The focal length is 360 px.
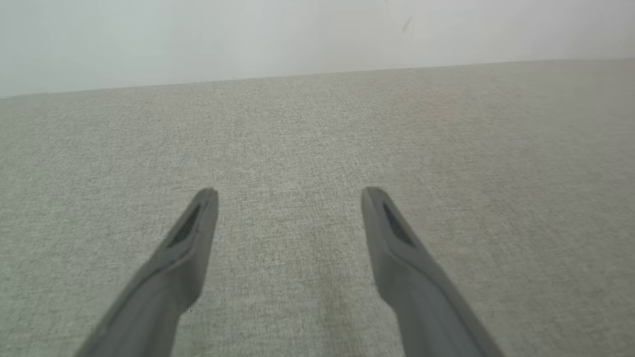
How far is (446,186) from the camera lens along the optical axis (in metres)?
0.20

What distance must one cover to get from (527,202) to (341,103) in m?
0.14

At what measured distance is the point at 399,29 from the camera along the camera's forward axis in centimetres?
52.3

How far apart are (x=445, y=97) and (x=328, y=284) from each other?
0.696 feet

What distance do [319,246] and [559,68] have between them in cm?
34.6

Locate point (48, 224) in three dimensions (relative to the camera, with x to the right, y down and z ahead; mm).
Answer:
(-134, 23, 164)

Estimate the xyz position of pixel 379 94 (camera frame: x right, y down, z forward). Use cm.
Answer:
(5.1, -6.9, 30.1)

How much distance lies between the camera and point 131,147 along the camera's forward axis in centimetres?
22.1

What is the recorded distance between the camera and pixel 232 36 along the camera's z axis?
473 mm

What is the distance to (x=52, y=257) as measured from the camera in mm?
148

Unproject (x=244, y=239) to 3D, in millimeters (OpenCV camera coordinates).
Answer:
(-33, 28, 162)

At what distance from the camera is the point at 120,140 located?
229mm

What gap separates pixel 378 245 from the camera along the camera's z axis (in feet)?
0.29

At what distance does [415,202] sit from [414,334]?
0.12m

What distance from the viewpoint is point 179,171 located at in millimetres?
200

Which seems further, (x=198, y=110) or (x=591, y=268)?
(x=198, y=110)

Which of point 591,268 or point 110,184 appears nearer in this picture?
point 591,268

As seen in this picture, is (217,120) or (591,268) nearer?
(591,268)

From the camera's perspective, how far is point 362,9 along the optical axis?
49.4cm

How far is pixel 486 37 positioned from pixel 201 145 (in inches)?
19.92

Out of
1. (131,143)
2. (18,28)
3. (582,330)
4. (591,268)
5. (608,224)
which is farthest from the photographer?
(18,28)

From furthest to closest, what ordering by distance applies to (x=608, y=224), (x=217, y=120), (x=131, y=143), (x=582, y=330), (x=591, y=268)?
(x=217, y=120) → (x=131, y=143) → (x=608, y=224) → (x=591, y=268) → (x=582, y=330)

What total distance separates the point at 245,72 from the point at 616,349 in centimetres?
47.8
